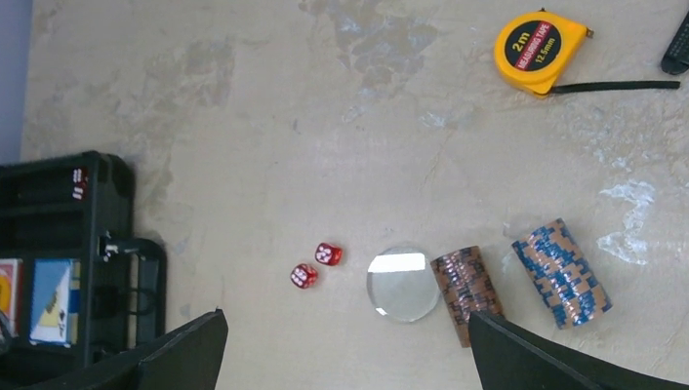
Less than 400 millimeters between the lens and point column 24, row 166?
(A) No (B) Yes
(A) No
Less than 210 millimeters between the lens and point column 318, row 175?
(A) Yes (B) No
(B) No
Less than 700 millimeters between the lens and point column 383, row 289?
(A) No (B) Yes
(B) Yes
Less than 400 millimeters between the lens and point column 135, row 220?
(A) No (B) Yes
(A) No
